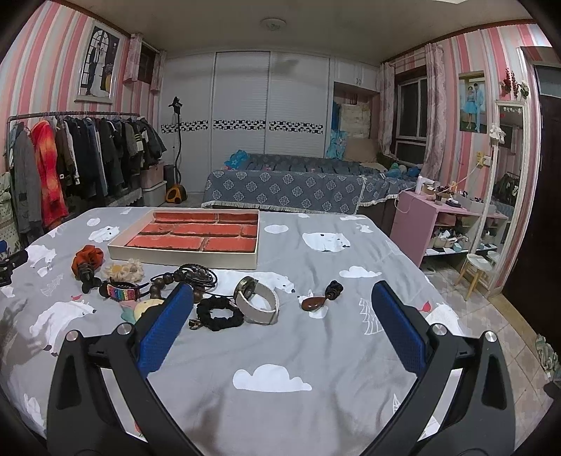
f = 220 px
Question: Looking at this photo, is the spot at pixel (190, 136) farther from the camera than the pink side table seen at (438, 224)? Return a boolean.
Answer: true

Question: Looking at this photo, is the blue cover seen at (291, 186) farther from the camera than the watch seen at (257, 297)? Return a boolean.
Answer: true

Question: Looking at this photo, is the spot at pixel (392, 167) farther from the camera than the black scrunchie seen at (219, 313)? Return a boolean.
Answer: true

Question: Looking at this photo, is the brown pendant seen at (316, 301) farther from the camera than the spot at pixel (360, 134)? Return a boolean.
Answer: false

